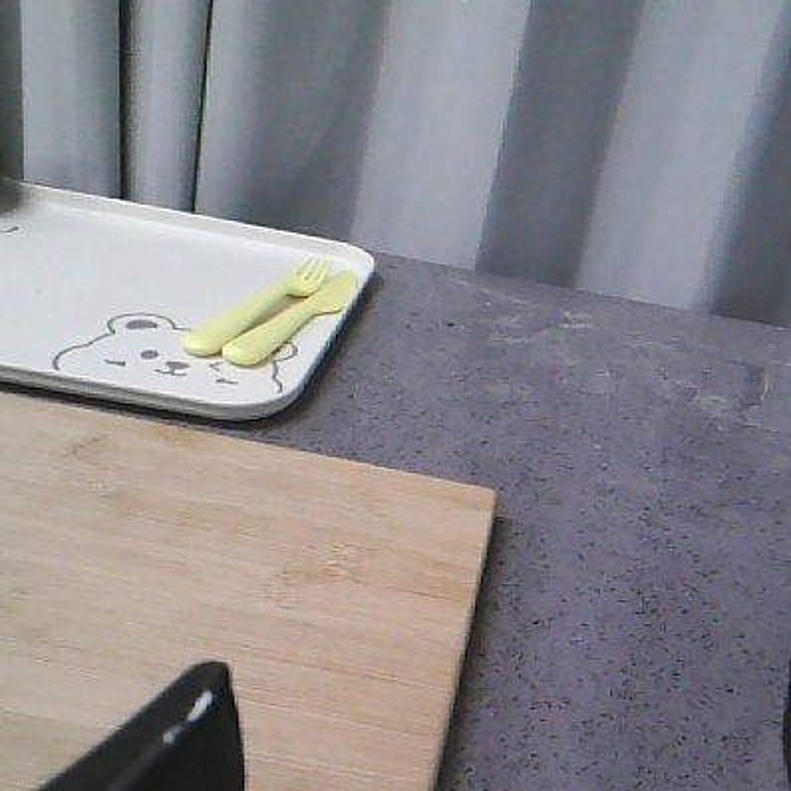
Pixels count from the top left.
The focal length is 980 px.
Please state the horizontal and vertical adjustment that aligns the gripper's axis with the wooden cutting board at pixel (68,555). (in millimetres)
Move the gripper 161 mm left and 88 mm down.
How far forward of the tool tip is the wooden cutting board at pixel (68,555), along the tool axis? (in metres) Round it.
0.22 m or so.
